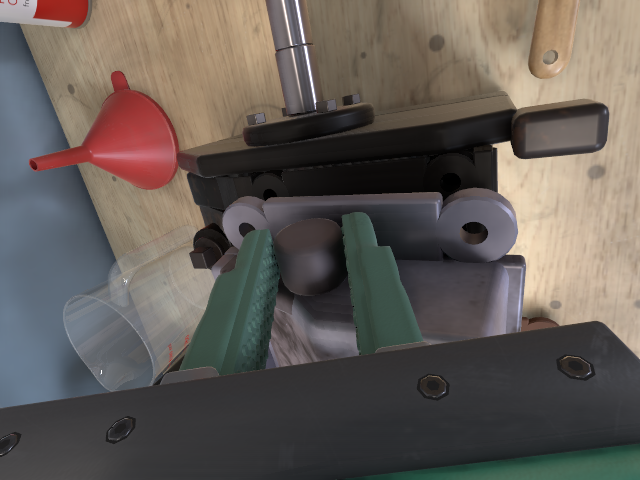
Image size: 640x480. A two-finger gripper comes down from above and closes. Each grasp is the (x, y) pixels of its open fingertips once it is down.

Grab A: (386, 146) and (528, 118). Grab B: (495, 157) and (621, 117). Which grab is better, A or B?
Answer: B

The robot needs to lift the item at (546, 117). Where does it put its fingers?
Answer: [[547, 168], [550, 74]]

